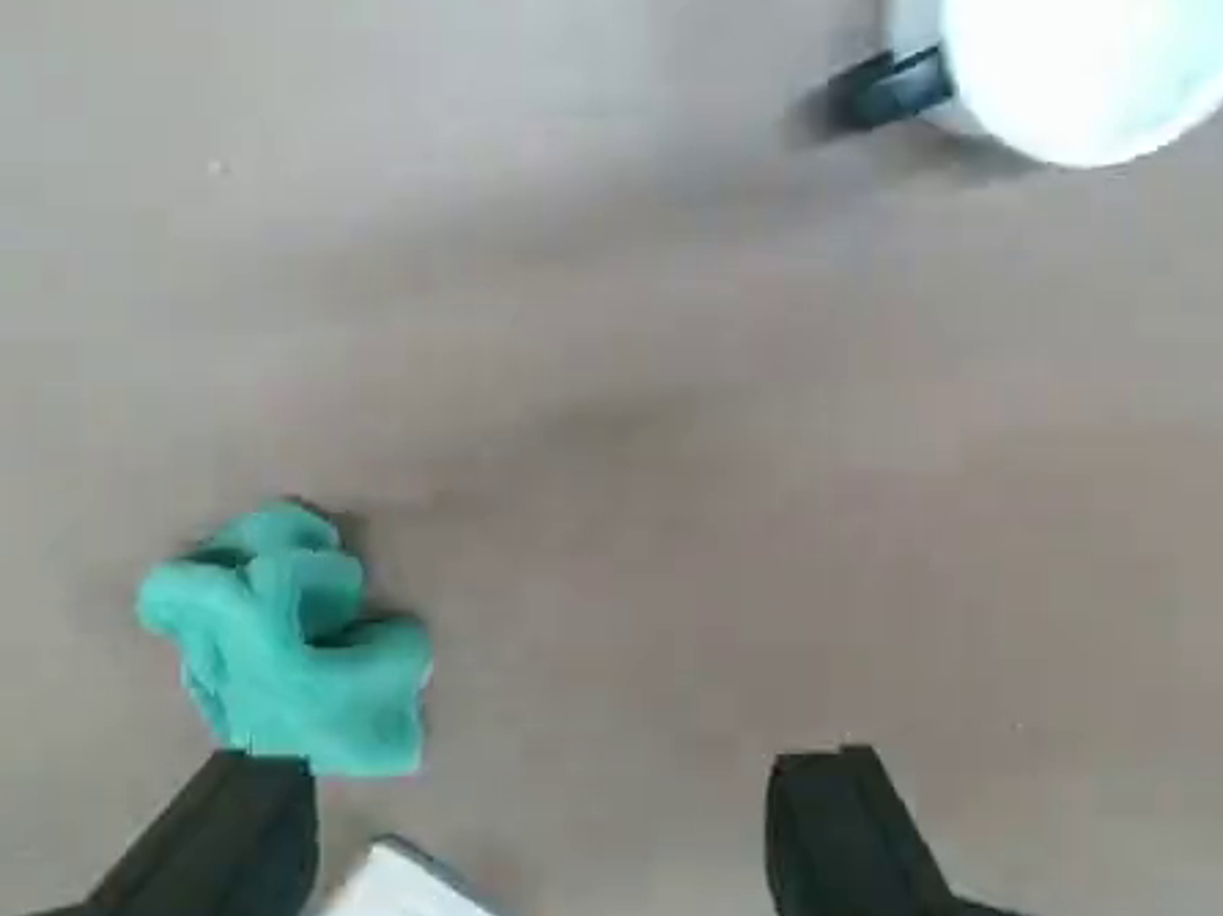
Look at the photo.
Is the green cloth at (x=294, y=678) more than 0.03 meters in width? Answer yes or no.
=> yes
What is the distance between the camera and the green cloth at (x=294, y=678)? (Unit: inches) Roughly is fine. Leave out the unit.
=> 16
